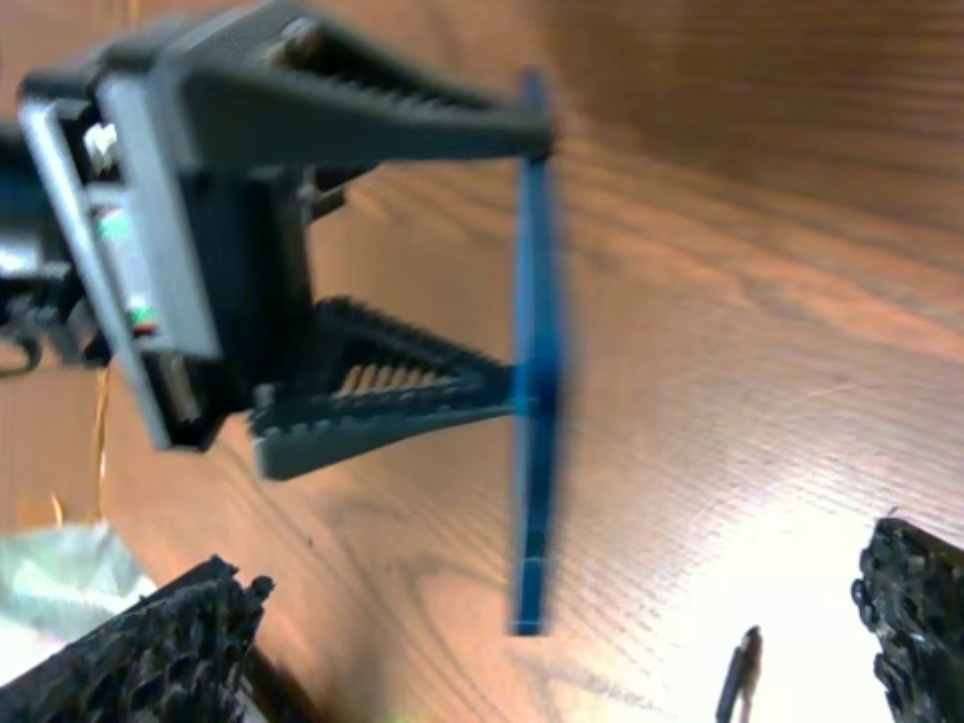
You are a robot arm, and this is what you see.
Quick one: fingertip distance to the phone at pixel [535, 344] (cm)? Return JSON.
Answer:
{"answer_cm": 3.8}
